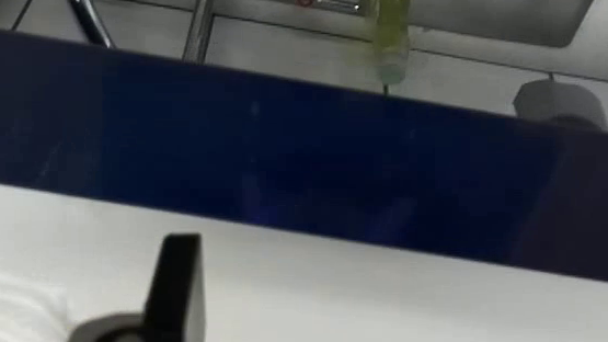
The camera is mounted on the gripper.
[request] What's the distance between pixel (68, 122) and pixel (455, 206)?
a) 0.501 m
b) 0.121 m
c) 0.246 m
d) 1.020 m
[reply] b
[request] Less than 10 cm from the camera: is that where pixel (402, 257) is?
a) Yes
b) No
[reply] b
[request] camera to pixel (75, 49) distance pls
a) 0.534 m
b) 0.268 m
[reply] b
